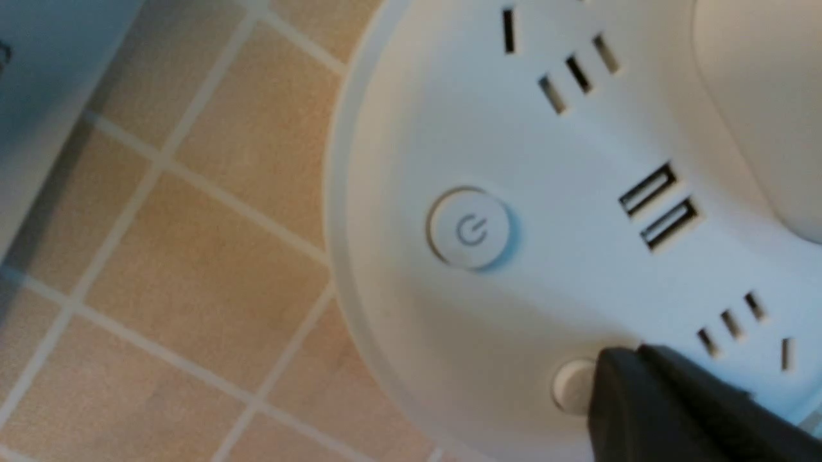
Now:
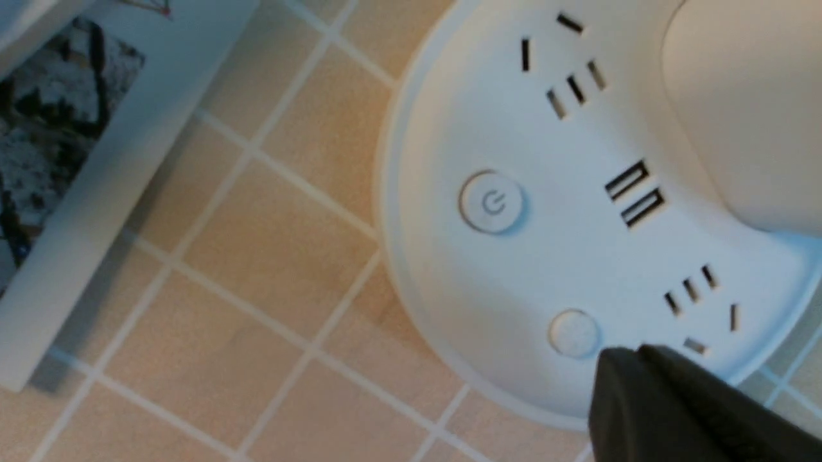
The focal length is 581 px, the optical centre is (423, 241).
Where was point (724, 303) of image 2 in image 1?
[774, 338]
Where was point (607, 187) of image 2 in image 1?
[622, 199]
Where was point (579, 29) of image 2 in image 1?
out of view
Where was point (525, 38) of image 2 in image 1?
[508, 8]
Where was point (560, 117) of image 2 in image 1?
[558, 111]
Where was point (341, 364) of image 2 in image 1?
[295, 419]
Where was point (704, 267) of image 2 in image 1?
[747, 294]
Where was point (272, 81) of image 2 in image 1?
[183, 71]
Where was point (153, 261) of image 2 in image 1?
[47, 305]
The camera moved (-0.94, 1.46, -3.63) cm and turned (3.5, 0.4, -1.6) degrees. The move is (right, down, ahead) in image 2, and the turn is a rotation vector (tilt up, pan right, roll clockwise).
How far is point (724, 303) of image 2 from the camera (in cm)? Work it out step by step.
Same point in image 1: (774, 338)
Lens distortion: small
Without the rotation = (774, 338) rotated by (-3.5, -0.4, 1.6) degrees = (770, 384)
Parallax in y = 384 - 303 = 81 px
Pixels from centre = 384 - 241 = 143 px
Depth = (focal length * move down - pixels from centre * move ahead) / parallax = (581 * 1.46 - 143 * (-3.63)) / 81 = (848.26 - (-519.09)) / 81 = 1367.35 / 81 = 16.9 cm
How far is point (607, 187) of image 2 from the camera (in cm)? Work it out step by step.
Same point in image 1: (622, 199)
Lens distortion: small
Without the rotation = (622, 199) rotated by (-3.5, -0.4, 1.6) degrees = (618, 240)
Parallax in y = 240 - 187 = 53 px
Pixels from centre = 240 - 241 = -1 px
Depth = (focal length * move down - pixels from centre * move ahead) / parallax = (581 * 1.46 - (-1) * (-3.63)) / 53 = (848.26 - 3.63) / 53 = 844.63 / 53 = 15.9 cm
